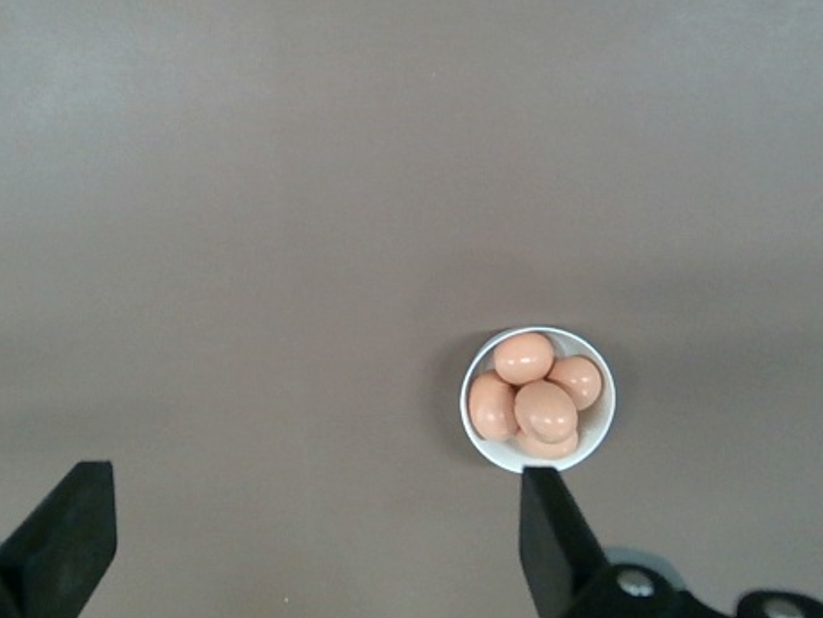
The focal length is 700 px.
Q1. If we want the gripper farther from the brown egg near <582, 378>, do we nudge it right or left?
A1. left

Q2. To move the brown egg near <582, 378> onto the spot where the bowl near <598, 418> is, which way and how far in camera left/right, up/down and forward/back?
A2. right: 0.6 in / down: 1.3 in / forward: 0.3 in

